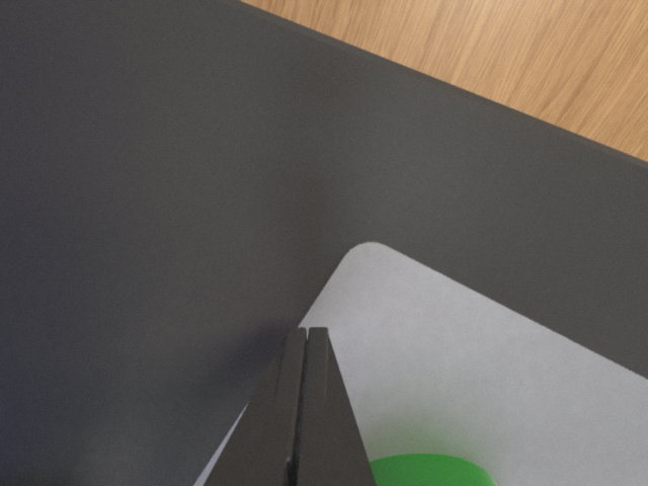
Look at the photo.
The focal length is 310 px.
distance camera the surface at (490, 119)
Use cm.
8.7

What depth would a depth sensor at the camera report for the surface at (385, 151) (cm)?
9.0

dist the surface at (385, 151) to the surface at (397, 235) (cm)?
2.8

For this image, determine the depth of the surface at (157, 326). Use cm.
11.9

